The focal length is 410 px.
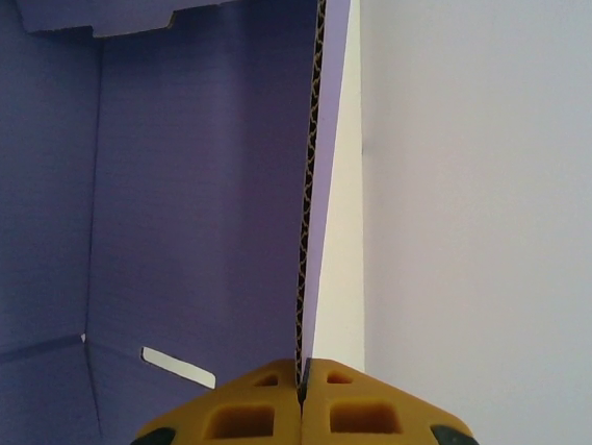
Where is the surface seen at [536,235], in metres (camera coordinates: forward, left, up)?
(0.412, -0.249, -0.013)

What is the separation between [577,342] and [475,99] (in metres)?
0.271

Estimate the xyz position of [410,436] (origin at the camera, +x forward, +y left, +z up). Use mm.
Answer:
(60, -17, -32)

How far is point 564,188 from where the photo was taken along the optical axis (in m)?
0.398

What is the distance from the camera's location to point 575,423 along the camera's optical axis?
41.4cm

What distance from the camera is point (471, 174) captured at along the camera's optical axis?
0.433 metres

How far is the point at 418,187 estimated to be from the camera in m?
0.459

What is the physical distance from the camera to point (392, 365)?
0.504m

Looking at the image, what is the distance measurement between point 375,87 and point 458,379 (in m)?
0.350

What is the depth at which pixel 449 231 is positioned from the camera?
0.450 m

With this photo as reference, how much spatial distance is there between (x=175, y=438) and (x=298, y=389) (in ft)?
0.080

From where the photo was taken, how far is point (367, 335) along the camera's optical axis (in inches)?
20.38

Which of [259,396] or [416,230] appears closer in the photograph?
[259,396]

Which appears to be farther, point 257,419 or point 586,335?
point 586,335

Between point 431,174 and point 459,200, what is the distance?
0.042m

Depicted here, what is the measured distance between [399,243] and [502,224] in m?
0.113

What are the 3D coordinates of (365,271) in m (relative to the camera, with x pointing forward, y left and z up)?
(0.505, -0.087, -0.061)

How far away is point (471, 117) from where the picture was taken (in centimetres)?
42.7

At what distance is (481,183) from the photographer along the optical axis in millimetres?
430

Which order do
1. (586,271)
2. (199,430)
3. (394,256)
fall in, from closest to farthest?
(199,430)
(586,271)
(394,256)

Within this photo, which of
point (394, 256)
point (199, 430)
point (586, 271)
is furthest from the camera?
point (394, 256)

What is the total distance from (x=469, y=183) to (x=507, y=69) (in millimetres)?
121

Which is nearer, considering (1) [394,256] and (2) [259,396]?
(2) [259,396]
